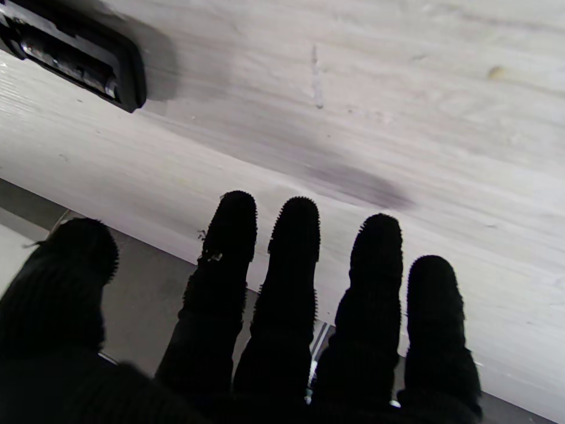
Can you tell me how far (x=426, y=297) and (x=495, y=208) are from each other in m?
0.040

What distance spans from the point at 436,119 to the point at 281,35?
0.163 feet

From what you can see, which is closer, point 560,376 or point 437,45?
point 437,45

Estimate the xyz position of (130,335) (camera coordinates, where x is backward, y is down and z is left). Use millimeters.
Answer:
(-398, 161, 198)

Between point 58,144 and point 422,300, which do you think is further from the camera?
point 58,144

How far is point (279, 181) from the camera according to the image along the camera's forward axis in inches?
6.09

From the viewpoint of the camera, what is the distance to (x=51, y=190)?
14.55 inches

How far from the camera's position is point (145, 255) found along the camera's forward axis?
1.427 feet

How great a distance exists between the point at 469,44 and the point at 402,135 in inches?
1.26

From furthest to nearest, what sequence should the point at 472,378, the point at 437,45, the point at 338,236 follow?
1. the point at 338,236
2. the point at 472,378
3. the point at 437,45

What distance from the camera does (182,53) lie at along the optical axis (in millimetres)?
108

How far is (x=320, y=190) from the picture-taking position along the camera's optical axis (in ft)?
0.485

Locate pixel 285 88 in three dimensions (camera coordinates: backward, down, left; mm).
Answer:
(-105, -40, -1)

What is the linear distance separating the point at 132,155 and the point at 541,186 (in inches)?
7.69

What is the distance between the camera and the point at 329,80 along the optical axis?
0.097 meters

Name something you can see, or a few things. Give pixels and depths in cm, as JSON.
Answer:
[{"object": "black remote control", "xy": [69, 56], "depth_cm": 11.5}]

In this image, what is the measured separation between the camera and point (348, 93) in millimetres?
99

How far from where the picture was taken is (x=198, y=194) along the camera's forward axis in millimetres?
205
